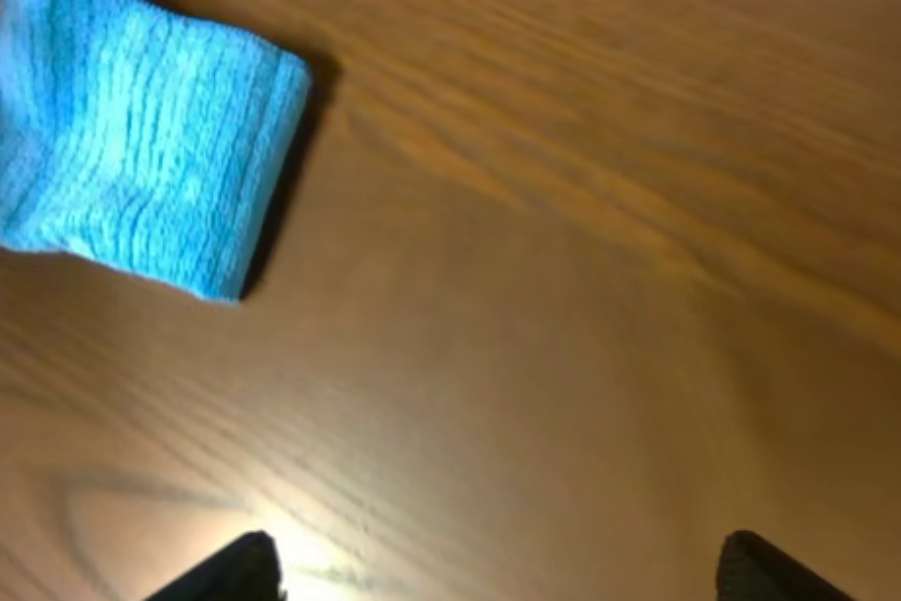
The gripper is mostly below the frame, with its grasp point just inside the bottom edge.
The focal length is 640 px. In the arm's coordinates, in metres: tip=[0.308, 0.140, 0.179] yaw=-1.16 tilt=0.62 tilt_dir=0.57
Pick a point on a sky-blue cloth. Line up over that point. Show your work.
Sky-blue cloth: pixel (110, 157)
Where the gripper would land: (541, 504)
Error right in the picture ≈ -0.195 m
Error up in the picture ≈ 0.156 m
Picture right, in the arm's axes = (cos(yaw), sin(yaw)) = (cos(-1.16), sin(-1.16)) = (0.399, -0.917)
Picture up, in the arm's axes = (-sin(yaw), cos(yaw)) = (0.917, 0.399)
Move = error right × picture right + error up × picture up = -0.195 × (0.399, -0.917) + 0.156 × (0.917, 0.399) = (0.065, 0.241) m
New position = tip + move = (0.308, 0.140) + (0.065, 0.241) = (0.373, 0.381) m
Distance to move = √(0.065² + 0.241²) = 0.250 m
Lined up before moving (within 0.02 m)? 0.250 ≥ 0.02, so no
